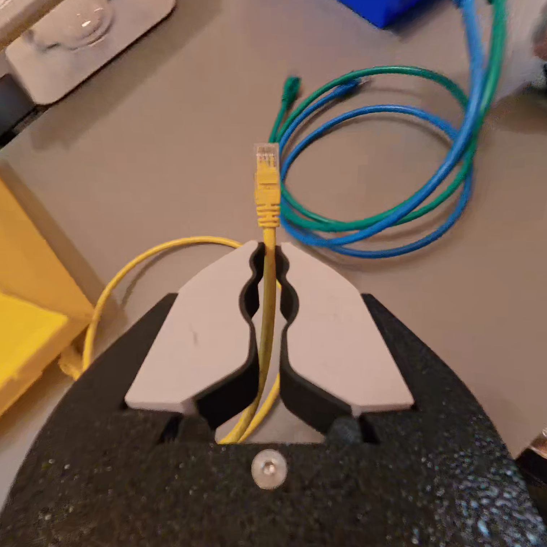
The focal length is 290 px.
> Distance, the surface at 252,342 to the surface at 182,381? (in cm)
About 1.9 cm
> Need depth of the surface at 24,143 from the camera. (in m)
About 0.361 m
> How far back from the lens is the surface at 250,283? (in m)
About 0.099 m
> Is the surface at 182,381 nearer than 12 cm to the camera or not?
Yes
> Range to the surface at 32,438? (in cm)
About 26.4 cm
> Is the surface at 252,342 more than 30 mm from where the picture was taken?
Yes
